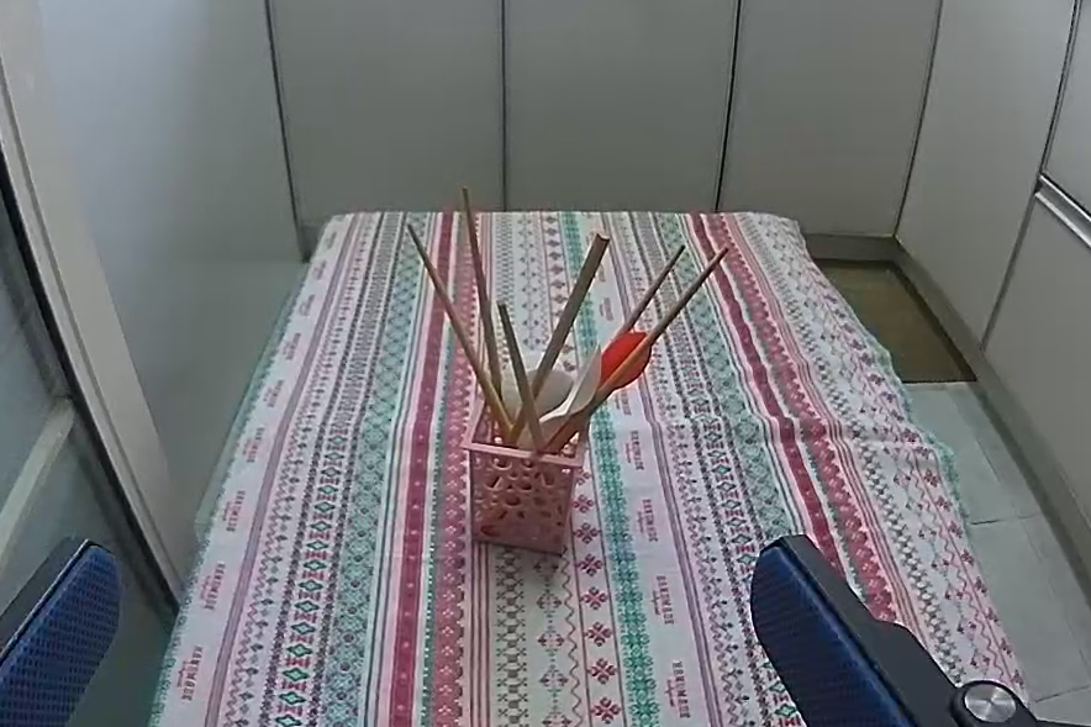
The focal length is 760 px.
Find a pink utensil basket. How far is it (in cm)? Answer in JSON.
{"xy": [521, 498], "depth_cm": 49.3}
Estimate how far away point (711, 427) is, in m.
0.610
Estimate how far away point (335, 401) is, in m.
0.665
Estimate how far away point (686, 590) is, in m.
0.486
